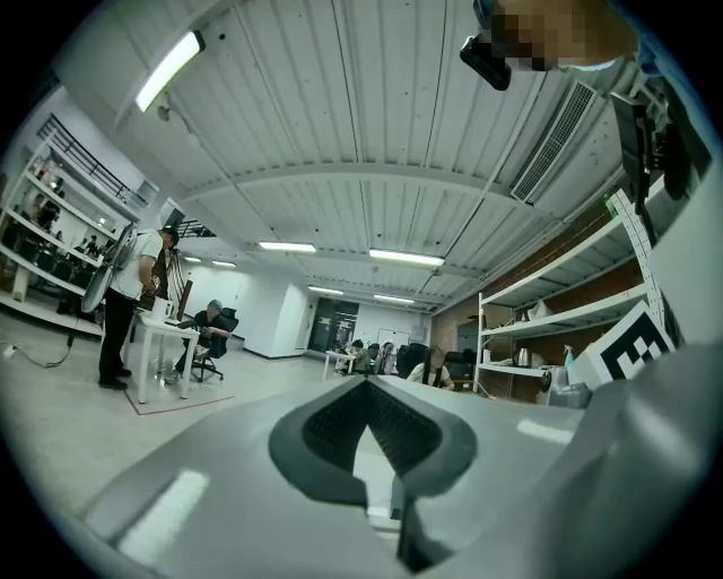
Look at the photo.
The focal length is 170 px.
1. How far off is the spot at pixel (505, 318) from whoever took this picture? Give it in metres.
That's 2.242 m.
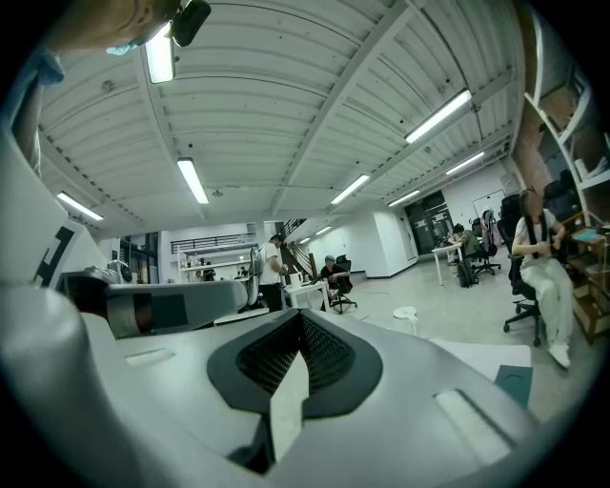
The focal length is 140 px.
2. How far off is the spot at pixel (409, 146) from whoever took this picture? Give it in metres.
That's 2.170 m.
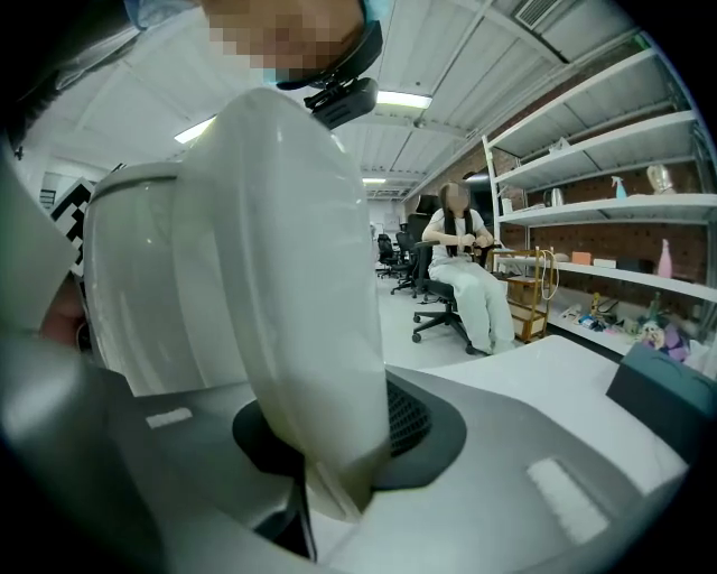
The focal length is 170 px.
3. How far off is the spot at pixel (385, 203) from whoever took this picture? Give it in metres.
That's 4.769 m.
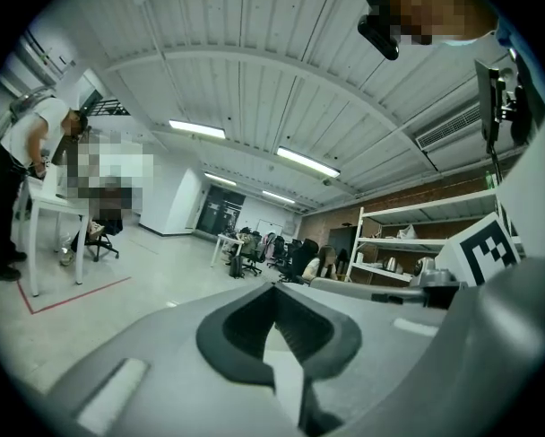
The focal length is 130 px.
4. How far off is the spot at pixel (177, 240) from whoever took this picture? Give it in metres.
That's 3.799 m.
